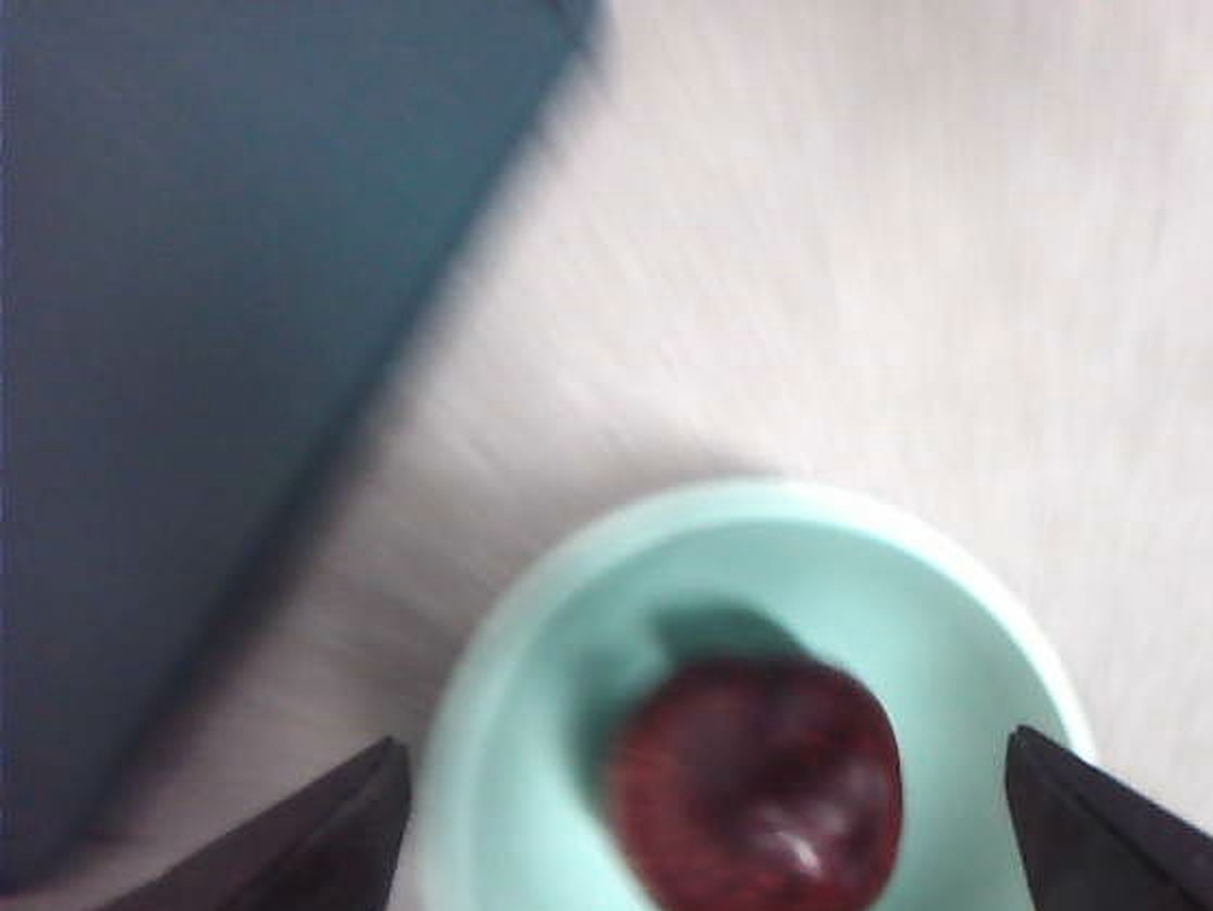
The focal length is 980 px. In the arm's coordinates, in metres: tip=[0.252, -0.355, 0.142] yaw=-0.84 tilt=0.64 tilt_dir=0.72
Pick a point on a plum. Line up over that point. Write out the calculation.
Plum: at (755, 803)
Where the gripper would land: (715, 777)
Error right in the picture ≈ 0.008 m
Error up in the picture ≈ -0.005 m
Picture right, in the arm's axes = (cos(yaw), sin(yaw)) = (cos(-0.84), sin(-0.84)) = (0.667, -0.745)
Picture up, in the arm's axes = (-sin(yaw), cos(yaw)) = (0.745, 0.667)
Move = error right × picture right + error up × picture up = 0.008 × (0.667, -0.745) + (-0.005) × (0.745, 0.667) = (0.002, -0.009) m
Target = tip + move = (0.252, -0.355) + (0.002, -0.009) = (0.254, -0.364) m
Distance to move = √(0.002² + (-0.009)²) = 0.009 m
Lined up already (within 0.02 m)? 0.009 < 0.02, so yes
